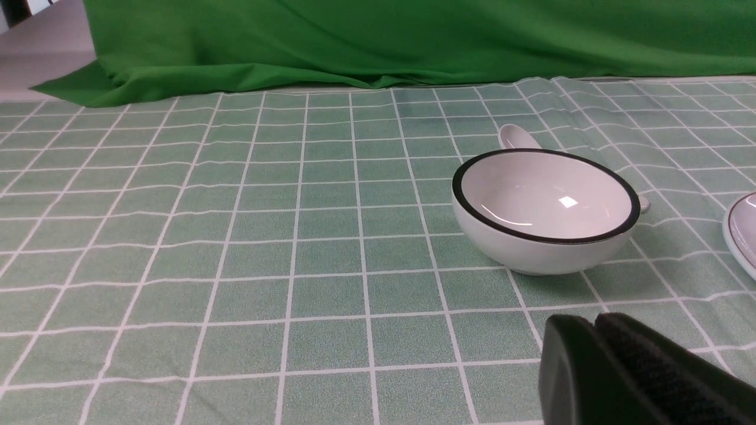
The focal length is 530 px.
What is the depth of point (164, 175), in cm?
45.4
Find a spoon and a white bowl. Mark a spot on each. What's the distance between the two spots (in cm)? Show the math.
Spoon: at (515, 137), depth: about 46.7 cm
White bowl: at (547, 210), depth: about 36.7 cm
Difference across the image: about 6.5 cm
Depth difference = 46.7 - 36.7 = 10.0 cm
Total distance = sqrt(difference across the image^2 + depth difference^2) = sqrt(6.5^2 + 10.0^2) = 11.9 cm
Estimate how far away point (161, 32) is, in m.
0.58
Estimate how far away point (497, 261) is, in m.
0.33
